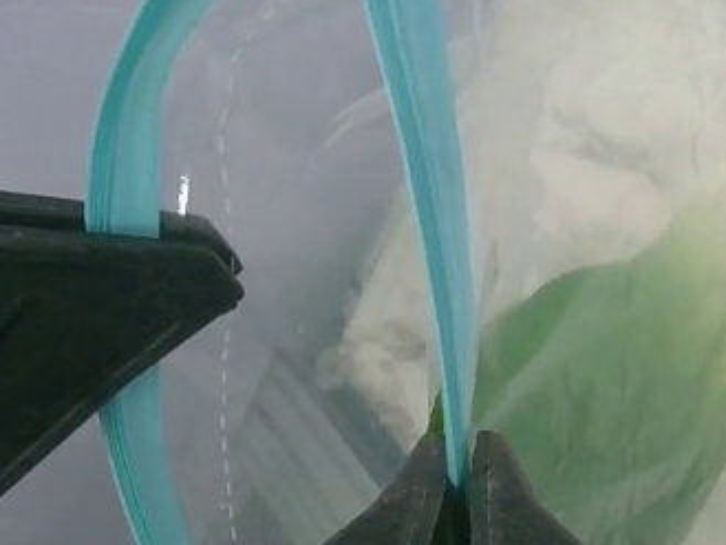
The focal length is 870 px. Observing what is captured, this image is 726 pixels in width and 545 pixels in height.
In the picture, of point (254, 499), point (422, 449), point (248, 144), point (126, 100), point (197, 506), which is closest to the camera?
point (422, 449)

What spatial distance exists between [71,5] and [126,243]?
38.0 cm

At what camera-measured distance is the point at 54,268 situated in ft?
0.52

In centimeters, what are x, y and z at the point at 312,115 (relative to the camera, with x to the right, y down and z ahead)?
(-3.2, -10.4, 60.4)

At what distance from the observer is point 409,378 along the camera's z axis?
55.7 centimetres

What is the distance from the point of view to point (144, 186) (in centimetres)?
16.5

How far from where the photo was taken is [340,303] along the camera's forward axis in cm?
63.4

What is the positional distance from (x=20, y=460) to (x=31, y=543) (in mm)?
550

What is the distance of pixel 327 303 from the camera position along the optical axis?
0.65 m

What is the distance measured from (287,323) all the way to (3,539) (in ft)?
0.83

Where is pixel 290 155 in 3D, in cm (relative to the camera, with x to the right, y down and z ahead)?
(-4.7, -7.9, 61.4)

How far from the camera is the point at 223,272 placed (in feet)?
0.56

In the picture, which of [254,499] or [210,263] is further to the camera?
[254,499]

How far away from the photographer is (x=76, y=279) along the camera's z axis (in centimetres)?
16.2

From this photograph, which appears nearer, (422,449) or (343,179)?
(422,449)

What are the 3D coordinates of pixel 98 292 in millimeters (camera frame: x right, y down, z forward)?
(-46, 4, 163)

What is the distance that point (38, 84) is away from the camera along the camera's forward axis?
51.1 cm

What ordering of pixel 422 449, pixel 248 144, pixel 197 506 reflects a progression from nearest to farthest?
pixel 422 449, pixel 248 144, pixel 197 506

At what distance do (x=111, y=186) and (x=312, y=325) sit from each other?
49.8 cm

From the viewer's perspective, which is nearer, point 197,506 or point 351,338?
point 351,338

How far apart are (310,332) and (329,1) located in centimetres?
23.3

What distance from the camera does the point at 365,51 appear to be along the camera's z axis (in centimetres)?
59.0

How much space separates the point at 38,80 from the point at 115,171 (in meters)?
0.38
